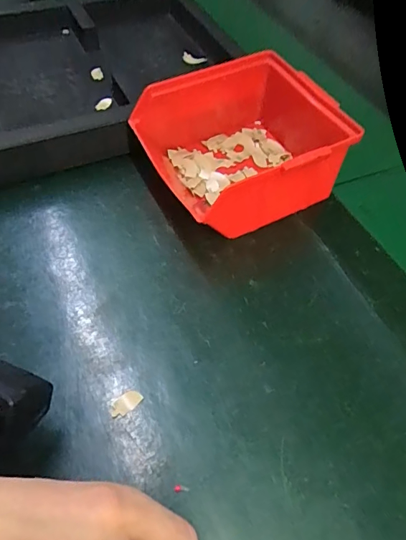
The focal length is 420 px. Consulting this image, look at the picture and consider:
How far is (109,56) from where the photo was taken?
1.391ft

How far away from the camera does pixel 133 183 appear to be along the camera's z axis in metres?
0.342

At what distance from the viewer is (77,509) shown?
0.143m

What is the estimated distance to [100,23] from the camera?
418 millimetres

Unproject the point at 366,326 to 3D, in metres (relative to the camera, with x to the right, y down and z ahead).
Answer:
(0.110, 0.038, 0.280)

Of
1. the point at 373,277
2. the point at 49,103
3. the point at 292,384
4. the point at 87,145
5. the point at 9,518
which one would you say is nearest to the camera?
the point at 9,518

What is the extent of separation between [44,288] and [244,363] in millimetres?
142

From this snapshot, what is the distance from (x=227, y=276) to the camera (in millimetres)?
296

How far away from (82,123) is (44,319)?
0.505 feet

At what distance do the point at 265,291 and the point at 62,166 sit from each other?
193 millimetres

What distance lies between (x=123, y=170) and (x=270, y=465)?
0.249 meters

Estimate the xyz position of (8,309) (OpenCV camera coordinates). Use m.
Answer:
(-0.126, 0.025, 0.273)

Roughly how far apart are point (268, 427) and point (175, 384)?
2.32 inches

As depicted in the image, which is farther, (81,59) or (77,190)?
(81,59)

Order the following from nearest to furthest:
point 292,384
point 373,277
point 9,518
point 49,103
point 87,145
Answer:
1. point 9,518
2. point 292,384
3. point 373,277
4. point 87,145
5. point 49,103

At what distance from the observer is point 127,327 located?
26.7 centimetres

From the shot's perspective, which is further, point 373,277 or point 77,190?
point 77,190

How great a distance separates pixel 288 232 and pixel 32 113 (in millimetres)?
253

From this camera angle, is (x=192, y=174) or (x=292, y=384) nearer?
(x=292, y=384)

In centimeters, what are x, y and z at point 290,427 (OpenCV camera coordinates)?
(5.0, 9.0, 23.9)

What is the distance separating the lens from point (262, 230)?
32.0 cm

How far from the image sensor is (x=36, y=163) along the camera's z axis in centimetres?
32.6

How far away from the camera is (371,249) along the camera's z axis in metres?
0.312
